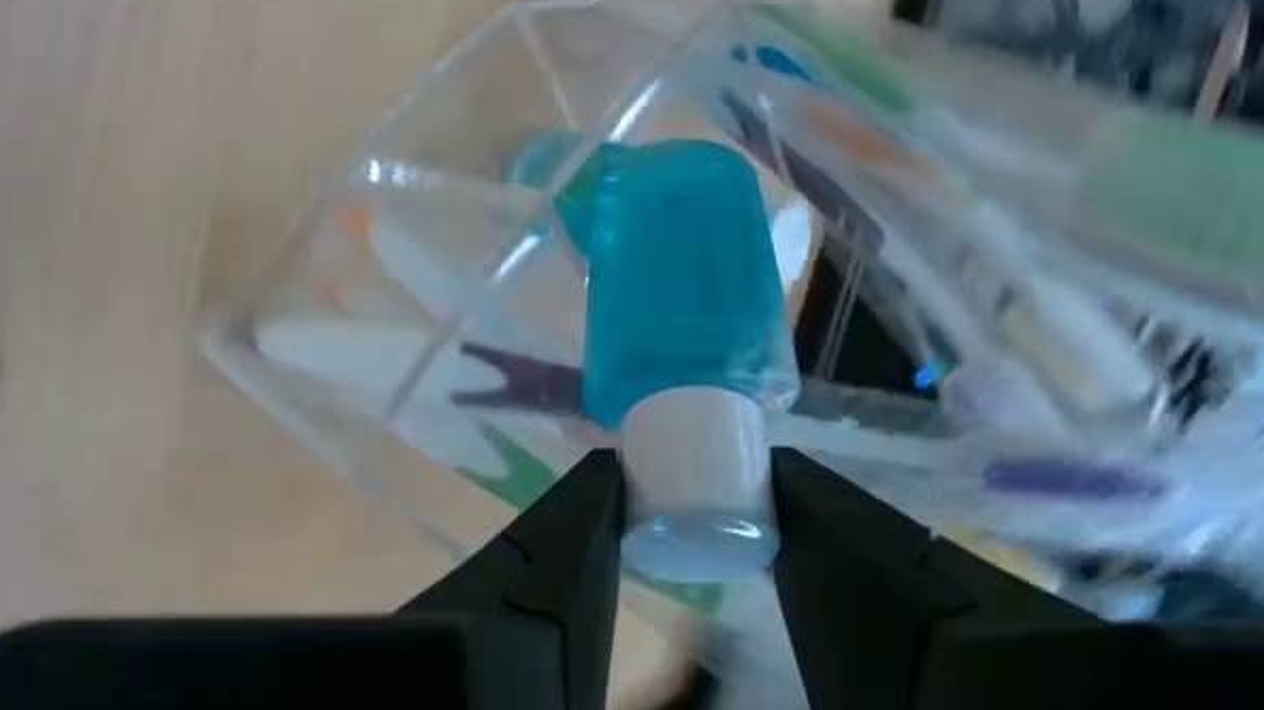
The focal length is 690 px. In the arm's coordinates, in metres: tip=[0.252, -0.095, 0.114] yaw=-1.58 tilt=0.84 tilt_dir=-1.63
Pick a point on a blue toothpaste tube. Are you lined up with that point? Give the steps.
Blue toothpaste tube: at (672, 269)
Spot straight below the gripper: (321, 305)
Gap right in the image ~ 0.006 m
Gap up in the image ~ 0.030 m
Image right, in the arm's axes = (cos(yaw), sin(yaw)) = (cos(-1.58), sin(-1.58)) = (-0.009, -1.000)
Image up, in the arm's axes = (-sin(yaw), cos(yaw)) = (1.000, -0.009)
Move = gap right * image right + gap up * image up = 0.006 * (-0.009, -1.000) + 0.030 * (1.000, -0.009) = (0.030, -0.006) m
Target = tip + move = (0.252, -0.095) + (0.030, -0.006) = (0.282, -0.101) m
Length of the move = sqrt(0.030**2 + (-0.006)**2) = 0.031 m
Lined up (within 0.02 m)? 0.031 >= 0.02, so no
